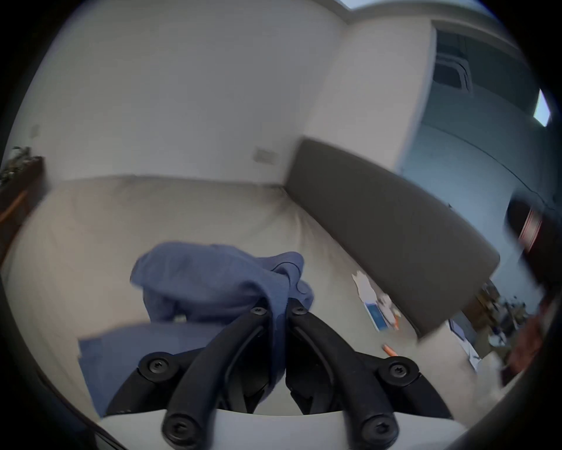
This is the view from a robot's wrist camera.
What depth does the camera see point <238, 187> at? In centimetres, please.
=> 118 centimeters
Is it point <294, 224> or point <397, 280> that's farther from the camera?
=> point <294, 224>
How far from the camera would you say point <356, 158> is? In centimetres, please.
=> 81 centimeters
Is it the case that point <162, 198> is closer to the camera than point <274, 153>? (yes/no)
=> yes
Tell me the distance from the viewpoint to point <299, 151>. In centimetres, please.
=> 124 centimeters
